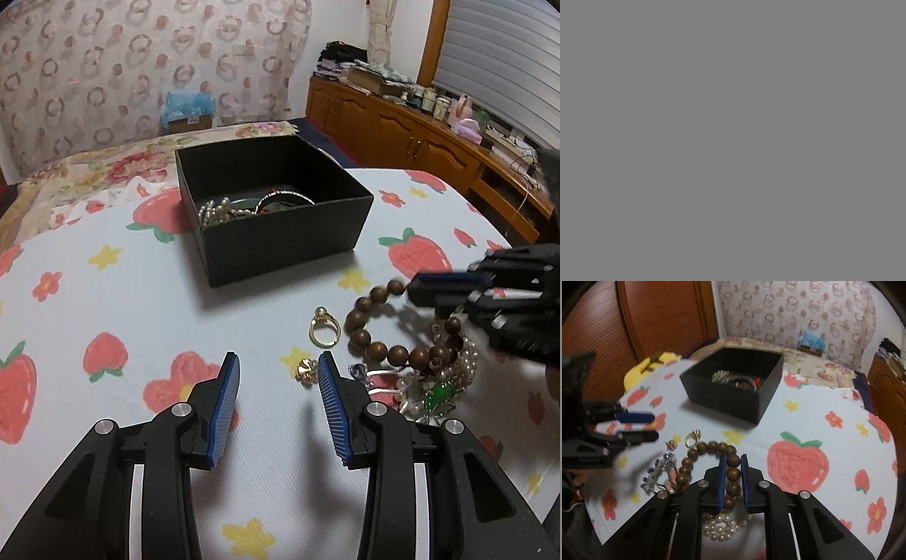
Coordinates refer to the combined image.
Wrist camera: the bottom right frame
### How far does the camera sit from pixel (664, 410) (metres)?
It's about 0.223 metres away.

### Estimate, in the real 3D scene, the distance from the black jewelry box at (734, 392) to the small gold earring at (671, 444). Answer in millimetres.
About 110 millimetres.

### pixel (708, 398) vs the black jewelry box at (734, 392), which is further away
Pixel (708, 398), it's more distant.

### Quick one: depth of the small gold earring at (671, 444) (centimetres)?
It's roughly 16.8 centimetres from the lens.

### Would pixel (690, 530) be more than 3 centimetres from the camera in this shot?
yes

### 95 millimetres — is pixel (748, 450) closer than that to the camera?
no

